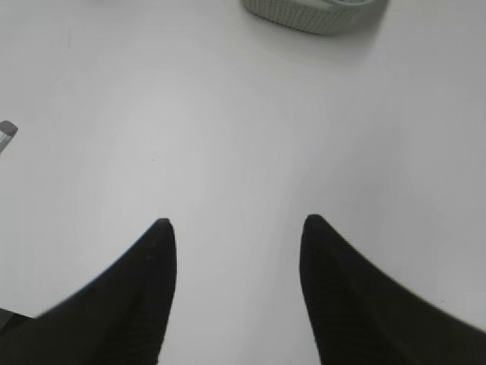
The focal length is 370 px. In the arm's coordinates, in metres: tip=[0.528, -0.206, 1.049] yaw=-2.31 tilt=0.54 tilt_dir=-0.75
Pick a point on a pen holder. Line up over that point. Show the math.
Pen holder: at (317, 17)
Going straight down, the gripper lands at: (234, 221)
Gap right in the picture ~ 0.077 m
Gap up in the picture ~ 0.190 m
Picture right, in the arm's axes = (cos(yaw), sin(yaw)) = (cos(-2.31), sin(-2.31)) = (-0.674, -0.739)
Picture up, in the arm's axes = (-sin(yaw), cos(yaw)) = (0.739, -0.674)
Move = gap right * picture right + gap up * picture up = 0.077 * (-0.674, -0.739) + 0.190 * (0.739, -0.674) = (0.089, -0.185) m
Target = tip + move = (0.528, -0.206) + (0.089, -0.185) = (0.617, -0.391) m
Distance to move = sqrt(0.089**2 + (-0.185)**2) = 0.205 m
Lined up already (within 0.02 m)? 0.205 >= 0.02, so no
